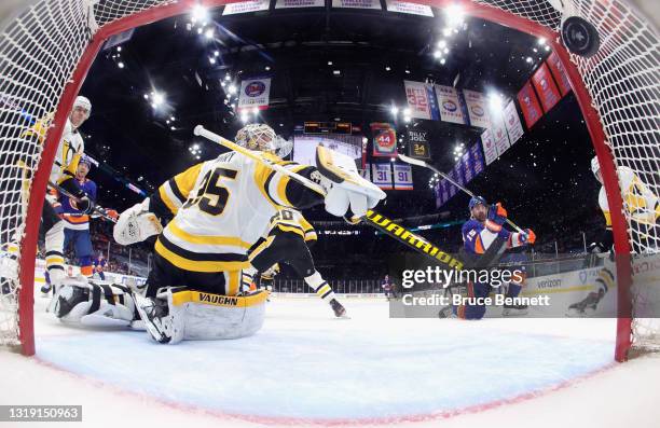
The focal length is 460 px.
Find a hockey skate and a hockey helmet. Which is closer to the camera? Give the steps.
Hockey skate: at (157, 319), depth: about 194.3 cm
Hockey helmet: at (257, 137), depth: about 272.1 cm
Depths: 194.3 < 272.1
Answer: hockey skate
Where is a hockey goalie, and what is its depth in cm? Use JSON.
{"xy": [217, 237], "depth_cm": 219.1}
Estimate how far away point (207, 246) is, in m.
2.185
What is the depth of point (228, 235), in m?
2.206
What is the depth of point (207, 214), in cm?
219.7
